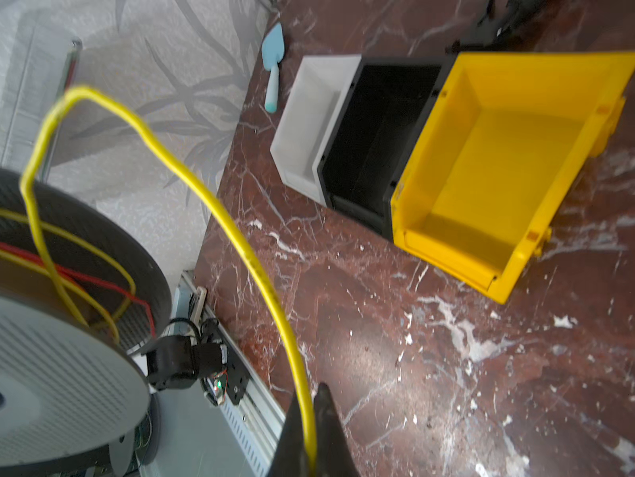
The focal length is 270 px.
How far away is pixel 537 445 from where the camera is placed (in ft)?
0.793

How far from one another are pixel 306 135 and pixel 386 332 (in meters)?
0.322

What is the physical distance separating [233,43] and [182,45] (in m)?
0.129

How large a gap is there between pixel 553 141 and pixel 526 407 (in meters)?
0.233

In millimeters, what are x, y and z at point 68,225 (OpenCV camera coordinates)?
(-142, -7, 148)

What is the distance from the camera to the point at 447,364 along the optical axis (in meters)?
0.298

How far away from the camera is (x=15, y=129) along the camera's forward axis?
44.2cm

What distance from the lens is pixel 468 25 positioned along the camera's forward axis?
0.335 m

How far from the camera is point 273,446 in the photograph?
44.7cm

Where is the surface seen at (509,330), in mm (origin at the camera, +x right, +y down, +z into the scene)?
(186, 84, 267)

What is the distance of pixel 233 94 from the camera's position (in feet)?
2.373

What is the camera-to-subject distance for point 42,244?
13.3 centimetres

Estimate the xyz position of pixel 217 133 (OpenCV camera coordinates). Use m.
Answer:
(-0.276, -0.270, 0.730)

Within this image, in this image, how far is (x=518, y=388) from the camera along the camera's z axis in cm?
25.6

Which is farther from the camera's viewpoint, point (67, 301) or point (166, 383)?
point (166, 383)

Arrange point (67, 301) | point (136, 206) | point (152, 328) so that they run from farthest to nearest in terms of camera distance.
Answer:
point (136, 206)
point (152, 328)
point (67, 301)

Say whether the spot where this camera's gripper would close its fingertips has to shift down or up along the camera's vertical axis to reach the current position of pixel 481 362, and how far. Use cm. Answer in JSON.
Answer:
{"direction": "down", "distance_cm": 6.7}

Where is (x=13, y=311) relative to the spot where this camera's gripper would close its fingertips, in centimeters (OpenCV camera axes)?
(-12.0, -2.3, 1.1)

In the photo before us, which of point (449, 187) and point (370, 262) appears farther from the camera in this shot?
point (370, 262)

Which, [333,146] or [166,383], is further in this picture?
[166,383]

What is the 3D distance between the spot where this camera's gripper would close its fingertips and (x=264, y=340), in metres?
0.441

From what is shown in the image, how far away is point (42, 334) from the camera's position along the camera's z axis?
0.115 m

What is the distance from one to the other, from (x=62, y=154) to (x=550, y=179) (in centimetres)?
80.9

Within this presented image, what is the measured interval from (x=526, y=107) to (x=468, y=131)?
0.170ft

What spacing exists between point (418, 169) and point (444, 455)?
28.2 centimetres

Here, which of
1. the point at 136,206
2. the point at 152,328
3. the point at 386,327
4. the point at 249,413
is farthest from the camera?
the point at 136,206

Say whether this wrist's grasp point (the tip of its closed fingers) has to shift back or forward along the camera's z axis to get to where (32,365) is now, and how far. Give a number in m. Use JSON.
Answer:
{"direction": "forward", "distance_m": 0.031}
